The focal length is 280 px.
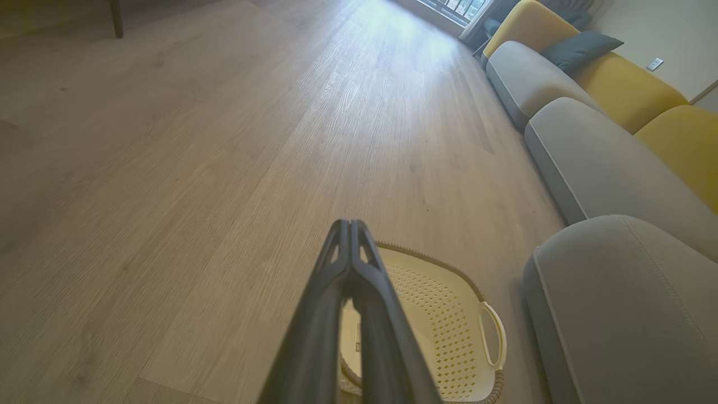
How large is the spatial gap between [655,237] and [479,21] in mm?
3399

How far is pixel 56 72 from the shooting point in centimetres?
65.3

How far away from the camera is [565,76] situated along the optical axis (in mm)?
1918

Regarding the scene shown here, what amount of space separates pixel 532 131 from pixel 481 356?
5.053ft

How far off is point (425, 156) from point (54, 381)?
3.593 ft

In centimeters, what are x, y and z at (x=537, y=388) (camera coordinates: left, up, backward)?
(-41.8, -44.9, -61.1)

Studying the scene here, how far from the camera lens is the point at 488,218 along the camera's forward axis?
0.987 m

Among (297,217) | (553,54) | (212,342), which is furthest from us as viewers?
(553,54)

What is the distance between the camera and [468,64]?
253.8cm

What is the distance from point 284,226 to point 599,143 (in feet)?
4.496

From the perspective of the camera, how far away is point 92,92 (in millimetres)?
660

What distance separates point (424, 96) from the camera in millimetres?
1542

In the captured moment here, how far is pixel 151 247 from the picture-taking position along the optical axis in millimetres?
492

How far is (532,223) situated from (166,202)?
1.221 meters

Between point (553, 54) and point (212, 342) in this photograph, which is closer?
point (212, 342)

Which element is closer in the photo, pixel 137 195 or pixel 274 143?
pixel 137 195

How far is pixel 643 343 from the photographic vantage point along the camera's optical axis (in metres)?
0.452

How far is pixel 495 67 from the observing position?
233.7cm

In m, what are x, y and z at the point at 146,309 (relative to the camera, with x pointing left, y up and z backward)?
(0.336, -0.185, -0.430)

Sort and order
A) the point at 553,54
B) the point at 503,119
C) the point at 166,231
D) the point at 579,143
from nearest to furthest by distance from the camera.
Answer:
the point at 166,231
the point at 579,143
the point at 503,119
the point at 553,54

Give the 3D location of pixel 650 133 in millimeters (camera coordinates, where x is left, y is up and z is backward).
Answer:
(-1701, 352, -1503)

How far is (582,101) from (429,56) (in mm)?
1091

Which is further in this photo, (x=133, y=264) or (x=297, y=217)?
(x=297, y=217)
